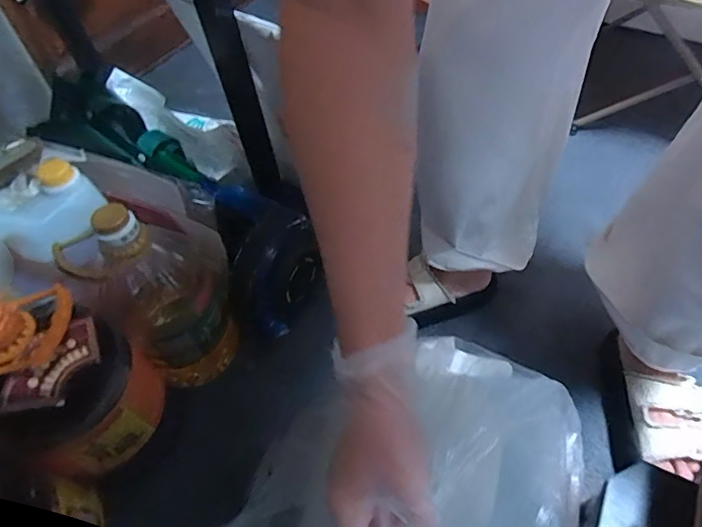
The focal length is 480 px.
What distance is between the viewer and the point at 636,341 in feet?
2.07

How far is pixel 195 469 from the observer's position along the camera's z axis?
79.4 cm

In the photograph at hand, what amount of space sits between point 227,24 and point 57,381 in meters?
0.45

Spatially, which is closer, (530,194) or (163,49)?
(530,194)

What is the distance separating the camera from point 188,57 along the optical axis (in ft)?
4.77

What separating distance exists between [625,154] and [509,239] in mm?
460

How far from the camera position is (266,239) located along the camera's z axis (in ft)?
2.31

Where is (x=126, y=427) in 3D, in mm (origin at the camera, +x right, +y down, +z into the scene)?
(-284, 207, 618)

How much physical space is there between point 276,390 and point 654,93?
965 mm

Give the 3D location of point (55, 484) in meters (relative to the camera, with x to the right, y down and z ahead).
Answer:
(-0.339, 0.253, 0.563)

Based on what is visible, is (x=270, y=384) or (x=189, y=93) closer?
(x=270, y=384)

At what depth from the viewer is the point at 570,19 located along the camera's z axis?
46.8cm

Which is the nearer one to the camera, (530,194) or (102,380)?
(102,380)

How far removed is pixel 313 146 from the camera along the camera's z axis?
0.860ft

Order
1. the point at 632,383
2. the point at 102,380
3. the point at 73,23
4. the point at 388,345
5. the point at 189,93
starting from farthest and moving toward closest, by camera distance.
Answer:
1. the point at 189,93
2. the point at 73,23
3. the point at 632,383
4. the point at 102,380
5. the point at 388,345

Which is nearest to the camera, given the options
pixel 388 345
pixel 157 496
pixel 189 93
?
pixel 388 345

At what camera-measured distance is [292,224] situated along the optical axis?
0.72 m

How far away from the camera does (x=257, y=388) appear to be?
2.873 feet

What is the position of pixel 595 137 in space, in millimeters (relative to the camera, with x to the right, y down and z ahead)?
(525, -270, 1021)

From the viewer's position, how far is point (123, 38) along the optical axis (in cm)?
135.1

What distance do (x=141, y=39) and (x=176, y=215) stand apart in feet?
3.03

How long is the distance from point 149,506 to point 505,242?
0.67m

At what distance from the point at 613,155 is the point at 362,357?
0.95 metres
